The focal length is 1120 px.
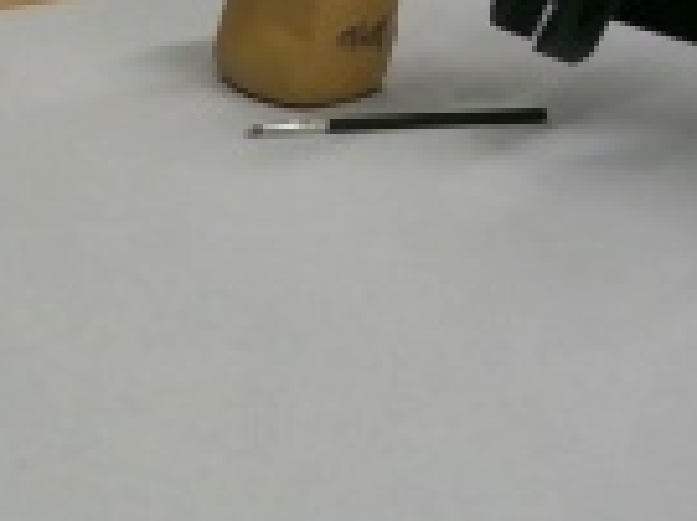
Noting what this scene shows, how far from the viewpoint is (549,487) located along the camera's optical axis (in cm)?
28.9

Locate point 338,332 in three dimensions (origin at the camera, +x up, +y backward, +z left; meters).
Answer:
(-0.021, -0.337, 0.004)

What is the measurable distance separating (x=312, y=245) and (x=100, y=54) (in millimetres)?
196

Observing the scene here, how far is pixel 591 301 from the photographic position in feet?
1.243

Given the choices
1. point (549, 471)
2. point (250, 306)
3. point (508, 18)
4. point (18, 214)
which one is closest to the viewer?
point (549, 471)

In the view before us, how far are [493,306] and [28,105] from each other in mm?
214

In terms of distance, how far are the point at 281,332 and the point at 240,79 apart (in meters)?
0.194

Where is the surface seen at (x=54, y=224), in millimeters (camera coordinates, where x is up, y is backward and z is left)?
(12, -369, 99)

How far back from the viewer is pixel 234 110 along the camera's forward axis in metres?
0.484

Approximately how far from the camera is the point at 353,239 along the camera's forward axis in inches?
15.45

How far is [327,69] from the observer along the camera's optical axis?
488 millimetres

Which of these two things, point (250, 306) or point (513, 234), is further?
point (513, 234)

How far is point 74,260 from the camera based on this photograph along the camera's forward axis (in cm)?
35.1

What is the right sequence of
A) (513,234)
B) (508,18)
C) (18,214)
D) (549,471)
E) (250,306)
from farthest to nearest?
1. (508,18)
2. (513,234)
3. (18,214)
4. (250,306)
5. (549,471)

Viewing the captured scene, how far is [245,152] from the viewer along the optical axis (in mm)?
444

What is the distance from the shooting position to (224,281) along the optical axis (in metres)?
0.355

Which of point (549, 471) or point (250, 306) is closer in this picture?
point (549, 471)

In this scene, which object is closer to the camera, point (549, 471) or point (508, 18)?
point (549, 471)

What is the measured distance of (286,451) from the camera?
284 mm

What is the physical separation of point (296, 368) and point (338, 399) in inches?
0.67

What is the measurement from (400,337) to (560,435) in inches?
2.24

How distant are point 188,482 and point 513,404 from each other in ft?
0.326

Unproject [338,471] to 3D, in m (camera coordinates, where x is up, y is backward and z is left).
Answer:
(-0.052, -0.280, 0.003)
